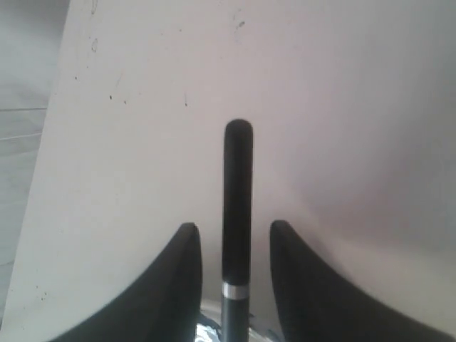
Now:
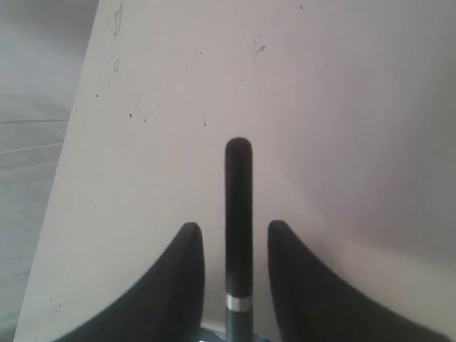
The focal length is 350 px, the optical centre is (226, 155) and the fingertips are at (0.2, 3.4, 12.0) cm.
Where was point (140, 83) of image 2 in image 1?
[120, 63]
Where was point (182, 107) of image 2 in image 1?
[163, 88]
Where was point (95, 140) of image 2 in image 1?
[75, 126]
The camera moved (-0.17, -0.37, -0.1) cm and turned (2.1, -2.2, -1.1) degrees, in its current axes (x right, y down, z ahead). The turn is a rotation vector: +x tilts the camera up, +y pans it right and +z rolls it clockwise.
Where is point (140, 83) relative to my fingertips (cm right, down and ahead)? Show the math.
In image 1: (120, 63)
Lens distortion: small
Without the rotation = (120, 63) rotated by (-2.1, 2.2, 1.1) degrees = (137, 76)
Parallax in y = 76 − 83 = -7 px, too small to triangulate
Estimated depth ≈ 21.9 cm
Right of the camera = (x − centre x) × depth ÷ focal length = (140 − 226) × 21.9 ÷ 350 = -5.4 cm
Down from the camera = (y − centre y) × depth ÷ focal length = (83 − 155) × 21.9 ÷ 350 = -4.5 cm
From the fingertips = (right, down, depth) − fingertips = (-5.4, -4.5, 21.9) − (0.2, 3.4, 12.0) = (-5.6, -7.9, 9.9) cm
Between the fingers? no
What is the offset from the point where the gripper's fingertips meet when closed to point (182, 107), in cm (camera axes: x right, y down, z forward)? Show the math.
In image 1: (163, 88)
Lens distortion: small
Without the rotation = (163, 88) rotated by (-2.1, 2.2, 1.1) degrees = (178, 101)
Parallax in y = 101 − 107 = -6 px, too small to triangulate
Estimated depth ≈ 19.1 cm
Right of the camera = (x − centre x) × depth ÷ focal length = (182 − 226) × 19.1 ÷ 350 = -2.4 cm
Down from the camera = (y − centre y) × depth ÷ focal length = (107 − 155) × 19.1 ÷ 350 = -2.6 cm
From the fingertips = (right, down, depth) − fingertips = (-2.4, -2.6, 19.1) − (0.2, 3.4, 12.0) = (-2.6, -6.0, 7.1) cm
Between the fingers? no
